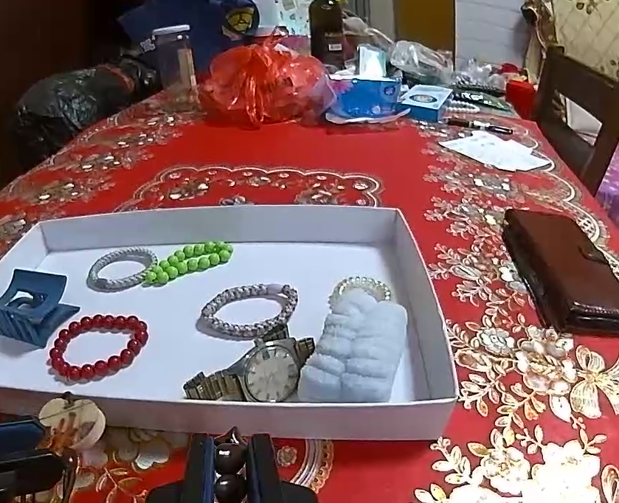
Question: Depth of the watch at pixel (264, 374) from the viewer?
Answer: Depth: 237mm.

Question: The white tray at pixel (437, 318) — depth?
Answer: Its depth is about 266mm.

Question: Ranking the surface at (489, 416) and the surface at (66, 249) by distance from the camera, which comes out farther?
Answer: Looks like the surface at (66, 249).

